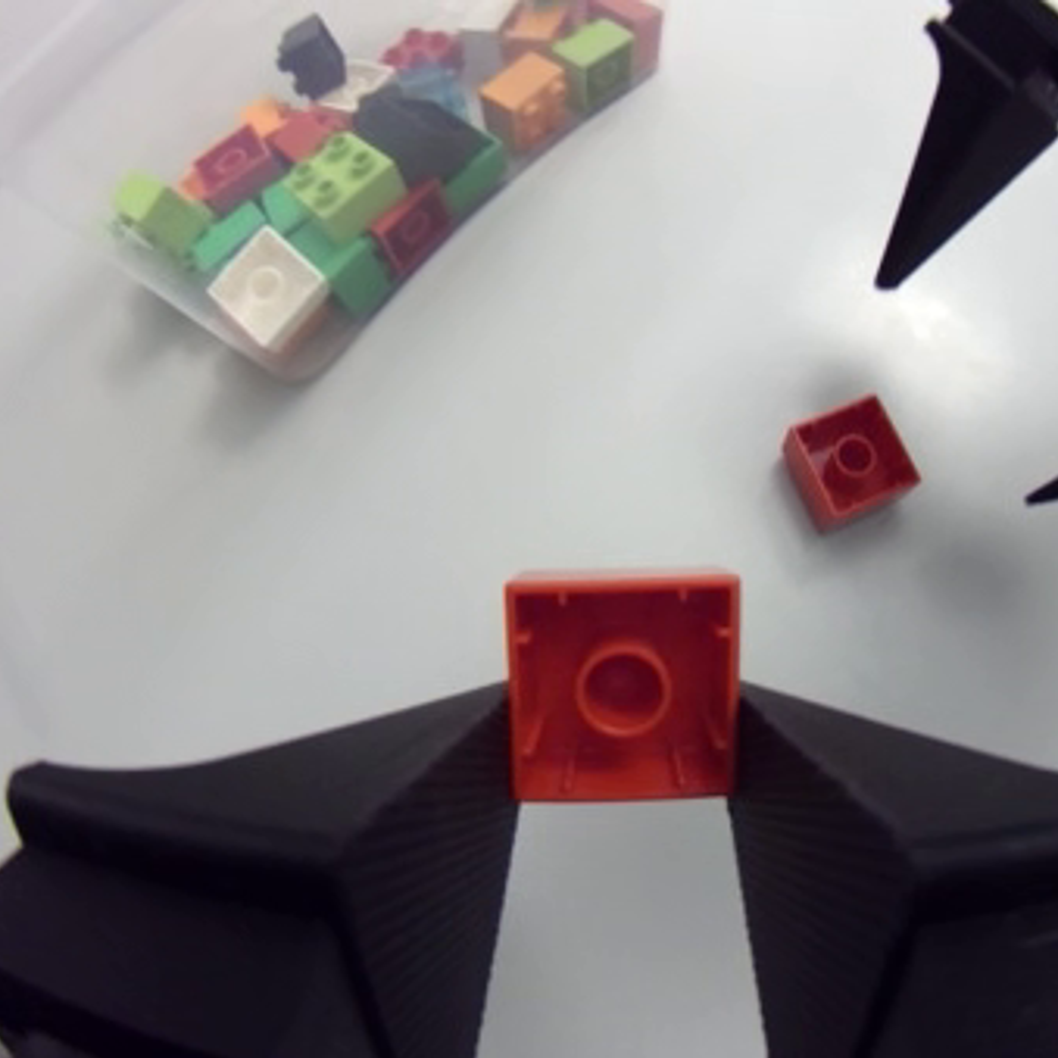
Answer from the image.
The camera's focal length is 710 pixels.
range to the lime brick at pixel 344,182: 20 centimeters
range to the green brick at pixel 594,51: 24 centimeters
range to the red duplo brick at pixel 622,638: 10 centimeters
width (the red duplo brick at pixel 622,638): 3 centimeters
